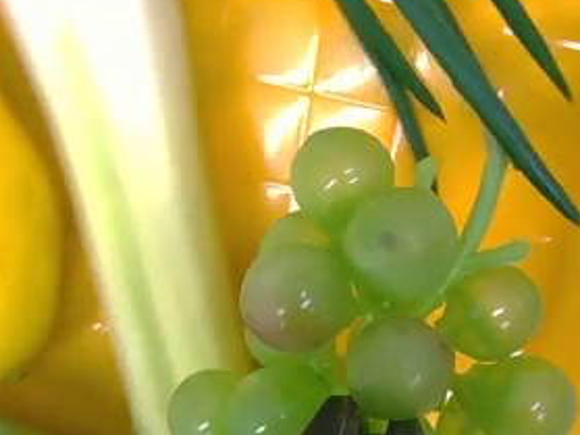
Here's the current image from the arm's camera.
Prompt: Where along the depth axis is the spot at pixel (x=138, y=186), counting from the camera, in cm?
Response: Around 20.7 centimeters

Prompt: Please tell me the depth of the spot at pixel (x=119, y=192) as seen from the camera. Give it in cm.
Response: Around 20.9 centimeters

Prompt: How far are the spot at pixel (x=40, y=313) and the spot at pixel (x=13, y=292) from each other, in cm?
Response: Around 1.2 centimeters

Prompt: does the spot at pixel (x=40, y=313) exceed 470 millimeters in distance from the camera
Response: Nope

